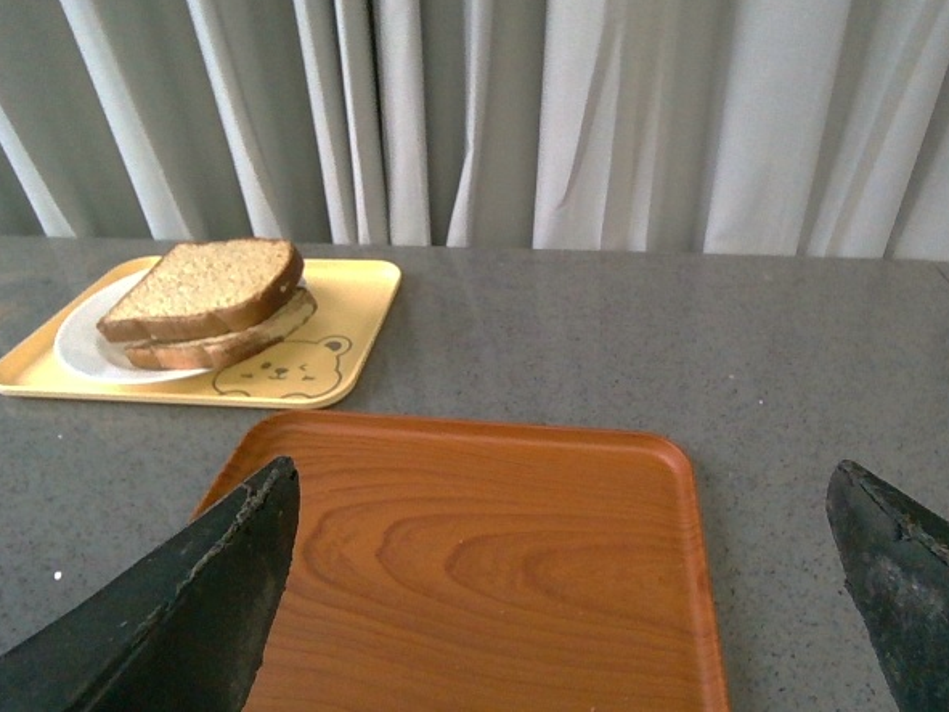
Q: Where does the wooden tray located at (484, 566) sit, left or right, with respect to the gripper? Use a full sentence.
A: Aligning the TCP with the wooden tray located at (484, 566) requires a shift to the left.
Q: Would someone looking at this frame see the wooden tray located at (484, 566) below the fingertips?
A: Yes.
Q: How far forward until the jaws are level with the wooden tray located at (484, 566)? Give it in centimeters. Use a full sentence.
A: Only counting the approach direction, the wooden tray located at (484, 566) is forward of the fingertip plane by 17.2 centimeters.
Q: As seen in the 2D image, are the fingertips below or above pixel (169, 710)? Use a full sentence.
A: In the 2D image, the fingertips are above pixel (169, 710).
